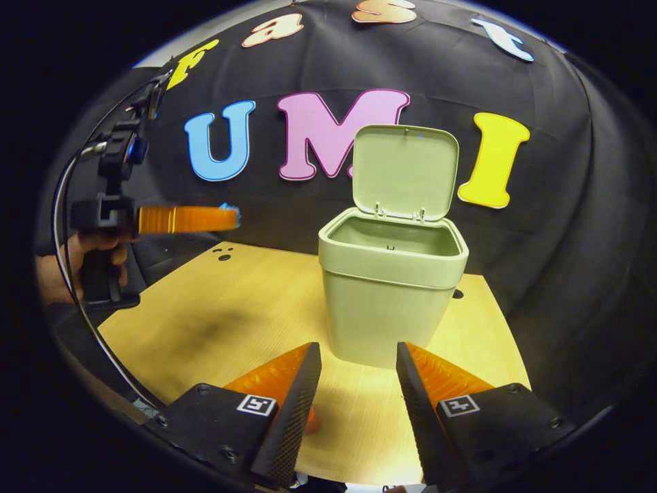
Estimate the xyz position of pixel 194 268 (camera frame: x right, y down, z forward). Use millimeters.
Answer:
(-525, 90, 730)

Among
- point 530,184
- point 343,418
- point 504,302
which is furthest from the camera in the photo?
point 504,302

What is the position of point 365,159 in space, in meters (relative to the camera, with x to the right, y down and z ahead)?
(0.063, -0.183, 0.375)

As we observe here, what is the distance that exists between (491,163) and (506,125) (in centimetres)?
13.1

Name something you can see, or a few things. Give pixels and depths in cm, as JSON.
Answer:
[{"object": "bin", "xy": [389, 305], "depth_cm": 27.2}, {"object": "light wooden table", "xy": [229, 329], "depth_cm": 45.7}]

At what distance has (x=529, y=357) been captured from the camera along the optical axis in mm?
427

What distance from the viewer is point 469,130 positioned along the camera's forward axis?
0.37 metres

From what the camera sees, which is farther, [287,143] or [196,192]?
[196,192]

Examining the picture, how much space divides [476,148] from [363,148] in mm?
300

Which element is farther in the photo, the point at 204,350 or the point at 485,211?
the point at 485,211

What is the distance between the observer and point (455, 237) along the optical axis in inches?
11.26

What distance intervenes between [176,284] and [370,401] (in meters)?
0.71

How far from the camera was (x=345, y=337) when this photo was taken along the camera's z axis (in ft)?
1.09

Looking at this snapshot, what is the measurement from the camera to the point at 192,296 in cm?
57.2

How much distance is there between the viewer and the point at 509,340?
348mm

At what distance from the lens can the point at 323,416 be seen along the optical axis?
0.838 ft

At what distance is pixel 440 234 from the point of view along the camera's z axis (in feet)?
1.22

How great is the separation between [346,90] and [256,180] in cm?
41.1
